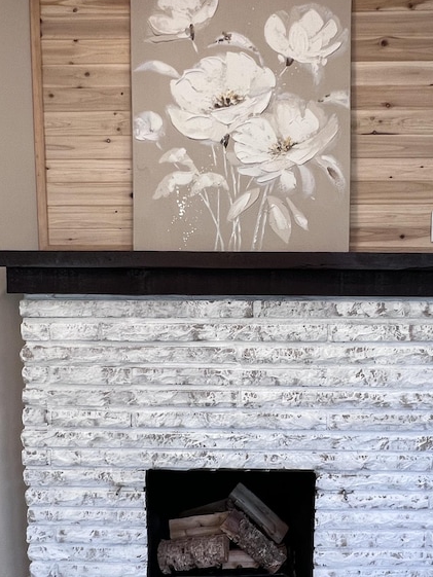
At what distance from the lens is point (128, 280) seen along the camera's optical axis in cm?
169

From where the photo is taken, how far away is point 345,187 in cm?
188

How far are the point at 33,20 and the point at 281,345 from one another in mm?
1410

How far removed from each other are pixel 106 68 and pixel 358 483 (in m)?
1.66

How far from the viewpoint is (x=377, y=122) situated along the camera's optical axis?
1895mm

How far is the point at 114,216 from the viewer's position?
1.98m

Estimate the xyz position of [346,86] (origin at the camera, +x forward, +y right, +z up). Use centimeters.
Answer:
(186, 45, 69)

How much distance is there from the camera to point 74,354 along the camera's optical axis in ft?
5.78

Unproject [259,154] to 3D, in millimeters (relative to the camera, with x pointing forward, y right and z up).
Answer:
(1889, 151, 462)

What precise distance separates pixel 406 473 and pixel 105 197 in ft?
4.63

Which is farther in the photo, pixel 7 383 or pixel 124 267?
pixel 7 383

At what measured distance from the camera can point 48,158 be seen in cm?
200

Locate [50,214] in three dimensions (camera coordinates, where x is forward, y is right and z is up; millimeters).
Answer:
(2012, -599, 267)

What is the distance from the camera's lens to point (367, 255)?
5.22 ft

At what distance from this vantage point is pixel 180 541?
200 centimetres

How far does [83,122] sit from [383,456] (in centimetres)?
154

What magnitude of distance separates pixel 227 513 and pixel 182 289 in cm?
94

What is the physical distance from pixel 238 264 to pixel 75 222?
2.33 feet

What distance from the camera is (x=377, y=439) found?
173cm
